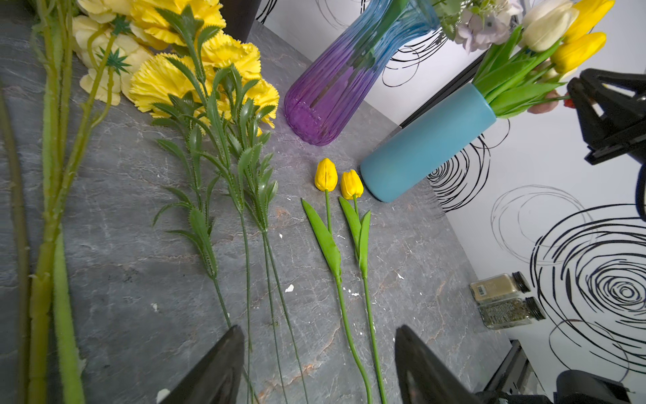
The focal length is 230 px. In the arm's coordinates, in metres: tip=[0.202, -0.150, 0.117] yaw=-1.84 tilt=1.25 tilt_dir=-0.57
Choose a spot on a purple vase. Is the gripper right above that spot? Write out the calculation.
Purple vase: pixel (326, 94)
Where the gripper would land: (216, 358)
Gap right in the image ≈ 0.046 m
Gap up in the image ≈ 0.299 m
Image right, in the arm's axes = (cos(yaw), sin(yaw)) = (cos(-1.84), sin(-1.84)) = (-0.266, -0.964)
Image up, in the arm's axes = (-sin(yaw), cos(yaw)) = (0.964, -0.266)
Move = gap right × image right + gap up × image up = 0.046 × (-0.266, -0.964) + 0.299 × (0.964, -0.266) = (0.276, -0.124) m
Target = tip + move = (0.202, -0.150) + (0.276, -0.124) = (0.478, -0.274) m
Length of the move = √(0.276² + (-0.124)²) = 0.303 m
Lined up (within 0.02 m)? 0.303 ≥ 0.02, so no
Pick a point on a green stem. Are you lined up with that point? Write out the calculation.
Green stem: pixel (342, 303)
Where the gripper would land: (216, 358)
Gap right in the image ≈ 0.125 m
Gap up in the image ≈ 0.056 m
Image right, in the arm's axes = (cos(yaw), sin(yaw)) = (cos(-1.84), sin(-1.84)) = (-0.266, -0.964)
Image up, in the arm's axes = (-sin(yaw), cos(yaw)) = (0.964, -0.266)
Move = gap right × image right + gap up × image up = 0.125 × (-0.266, -0.964) + 0.056 × (0.964, -0.266) = (0.021, -0.135) m
Target = tip + move = (0.202, -0.150) + (0.021, -0.135) = (0.223, -0.285) m
Length of the move = √(0.021² + (-0.135)²) = 0.137 m
Lined up (within 0.02 m)? 0.137 ≥ 0.02, so no
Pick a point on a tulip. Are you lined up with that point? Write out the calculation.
Tulip: pixel (588, 19)
Where the gripper would land: (216, 358)
Gap right in the image ≈ 0.209 m
Gap up in the image ≈ 0.287 m
Image right, in the arm's axes = (cos(yaw), sin(yaw)) = (cos(-1.84), sin(-1.84)) = (-0.266, -0.964)
Image up, in the arm's axes = (-sin(yaw), cos(yaw)) = (0.964, -0.266)
Move = gap right × image right + gap up × image up = 0.209 × (-0.266, -0.964) + 0.287 × (0.964, -0.266) = (0.221, -0.278) m
Target = tip + move = (0.202, -0.150) + (0.221, -0.278) = (0.423, -0.428) m
Length of the move = √(0.221² + (-0.278)²) = 0.355 m
Lined up (within 0.02 m)? 0.355 ≥ 0.02, so no
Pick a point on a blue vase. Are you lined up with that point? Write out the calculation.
Blue vase: pixel (452, 124)
Where the gripper would land: (216, 358)
Gap right in the image ≈ 0.213 m
Gap up in the image ≈ 0.281 m
Image right, in the arm's axes = (cos(yaw), sin(yaw)) = (cos(-1.84), sin(-1.84)) = (-0.266, -0.964)
Image up, in the arm's axes = (-sin(yaw), cos(yaw)) = (0.964, -0.266)
Move = gap right × image right + gap up × image up = 0.213 × (-0.266, -0.964) + 0.281 × (0.964, -0.266) = (0.214, -0.280) m
Target = tip + move = (0.202, -0.150) + (0.214, -0.280) = (0.416, -0.430) m
Length of the move = √(0.214² + (-0.280)²) = 0.352 m
Lined up (within 0.02 m)? 0.352 ≥ 0.02, so no
